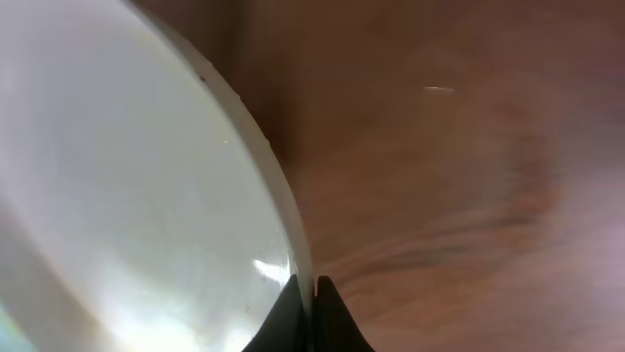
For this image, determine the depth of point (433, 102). Point (433, 102) sits 6.5 inches from the camera.
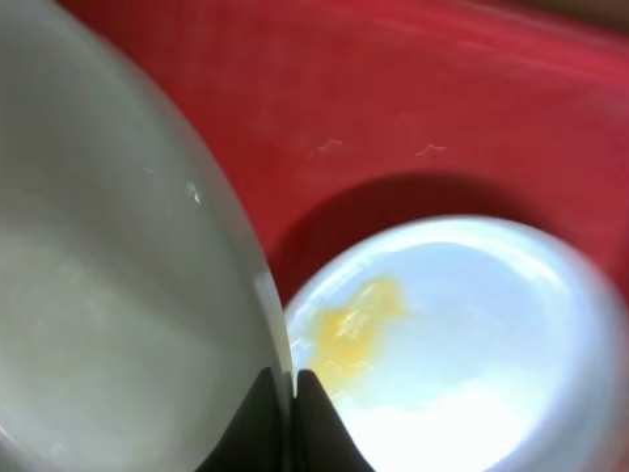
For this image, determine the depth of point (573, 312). Point (573, 312) sits 9.6 inches from the camera.
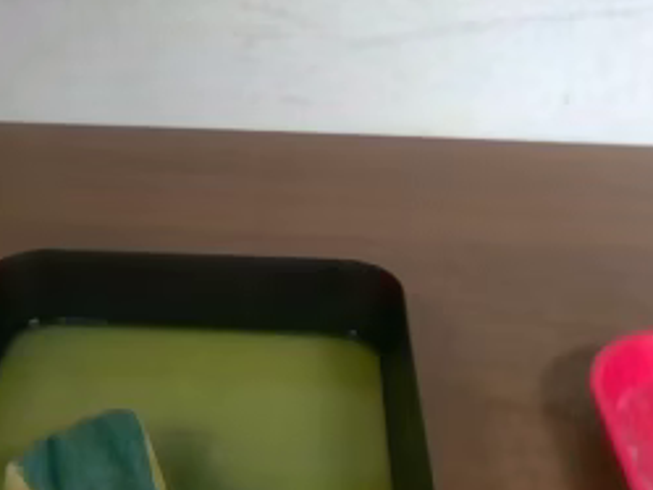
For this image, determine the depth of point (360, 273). Point (360, 273) sits 15.2 inches from the camera.
